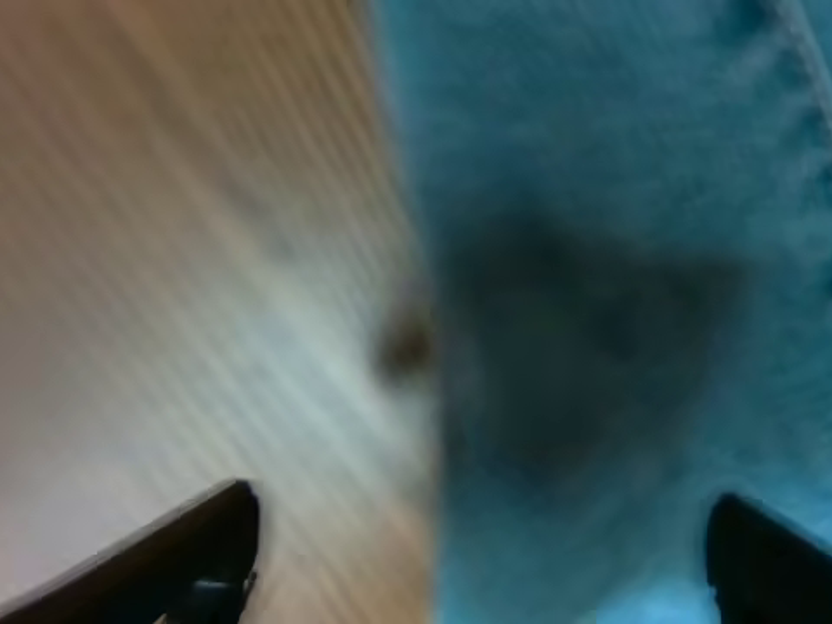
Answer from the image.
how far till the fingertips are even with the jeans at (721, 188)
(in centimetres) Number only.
2.5
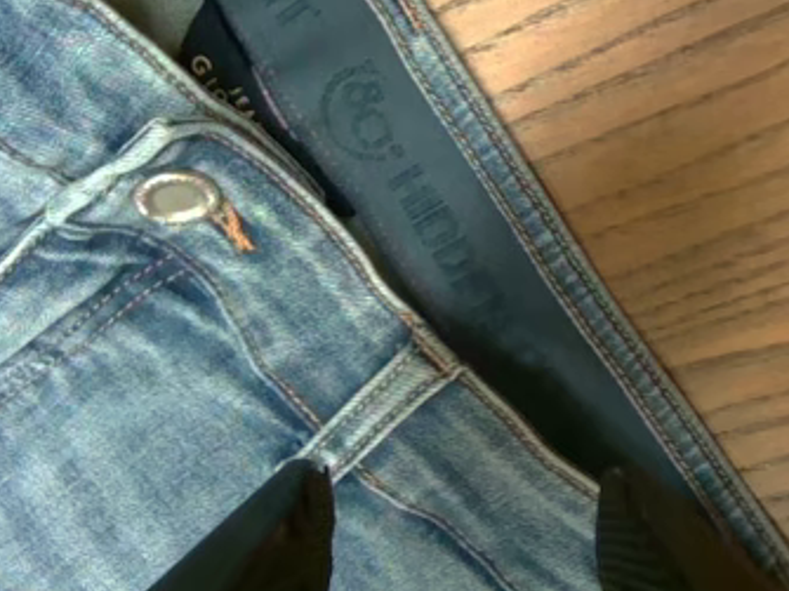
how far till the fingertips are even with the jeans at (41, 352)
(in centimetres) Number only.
8.0
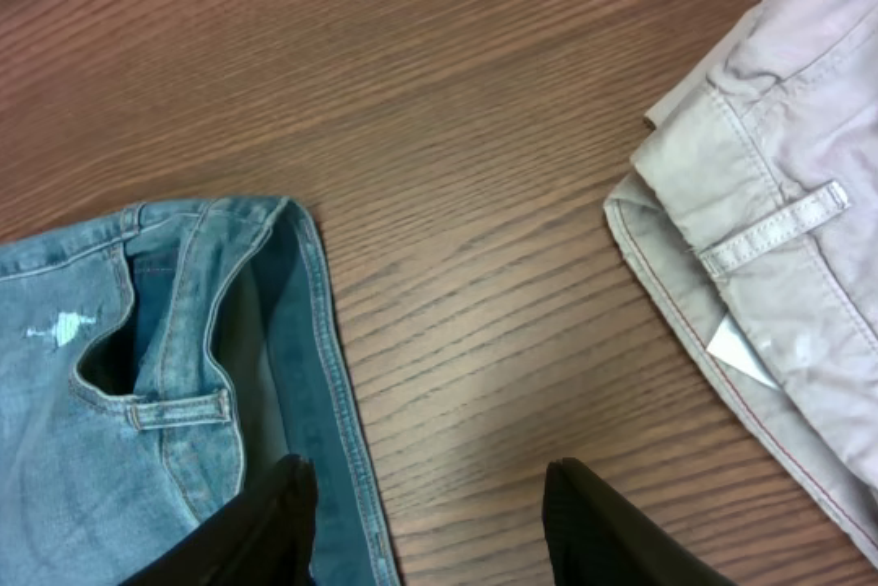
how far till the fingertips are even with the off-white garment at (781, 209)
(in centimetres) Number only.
12.5
